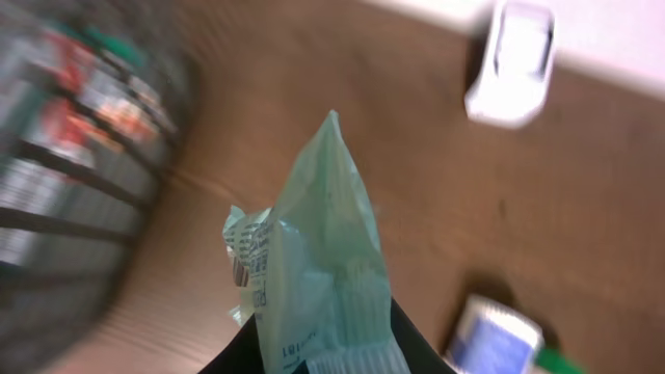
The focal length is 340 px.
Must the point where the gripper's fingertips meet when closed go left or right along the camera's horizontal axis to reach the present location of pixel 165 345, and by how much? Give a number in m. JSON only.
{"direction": "left", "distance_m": 0.186}

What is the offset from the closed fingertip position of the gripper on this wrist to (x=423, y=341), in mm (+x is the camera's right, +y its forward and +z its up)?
(18, -30, 4)

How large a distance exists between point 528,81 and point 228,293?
1.538ft

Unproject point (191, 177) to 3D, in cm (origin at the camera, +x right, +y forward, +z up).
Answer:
(-17.9, 42.0, 1.3)

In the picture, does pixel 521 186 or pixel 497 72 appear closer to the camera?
pixel 497 72

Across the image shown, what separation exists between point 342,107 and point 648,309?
50.6 centimetres

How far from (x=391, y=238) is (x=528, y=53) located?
0.996 feet

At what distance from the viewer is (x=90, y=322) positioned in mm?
362

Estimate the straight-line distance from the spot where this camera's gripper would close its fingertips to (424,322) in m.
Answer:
0.362

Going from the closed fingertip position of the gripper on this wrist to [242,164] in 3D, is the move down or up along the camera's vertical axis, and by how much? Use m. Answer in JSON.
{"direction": "up", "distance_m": 0.063}

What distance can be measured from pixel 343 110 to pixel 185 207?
0.797 feet

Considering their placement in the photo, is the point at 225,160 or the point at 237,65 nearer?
the point at 225,160

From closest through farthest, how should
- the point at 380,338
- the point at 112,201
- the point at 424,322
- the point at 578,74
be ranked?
the point at 380,338 → the point at 112,201 → the point at 424,322 → the point at 578,74

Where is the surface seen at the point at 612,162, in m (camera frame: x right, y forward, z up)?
(0.428, 0.515, 0.039)

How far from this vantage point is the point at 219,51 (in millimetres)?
471

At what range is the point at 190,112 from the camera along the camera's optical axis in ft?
1.450

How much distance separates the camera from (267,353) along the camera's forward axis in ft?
0.202

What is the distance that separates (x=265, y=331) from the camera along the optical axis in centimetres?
6.6

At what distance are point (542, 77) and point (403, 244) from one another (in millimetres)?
289

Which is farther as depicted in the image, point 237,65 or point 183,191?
point 237,65

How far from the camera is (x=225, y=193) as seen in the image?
42.1 cm

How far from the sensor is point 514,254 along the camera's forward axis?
0.454 meters

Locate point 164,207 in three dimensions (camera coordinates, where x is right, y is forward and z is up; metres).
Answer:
(-0.206, 0.406, -0.024)

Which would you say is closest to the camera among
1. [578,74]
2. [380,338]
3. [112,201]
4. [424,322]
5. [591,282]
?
[380,338]

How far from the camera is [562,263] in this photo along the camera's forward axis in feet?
1.508

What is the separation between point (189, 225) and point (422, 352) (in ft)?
1.292

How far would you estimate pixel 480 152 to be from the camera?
48.7 cm
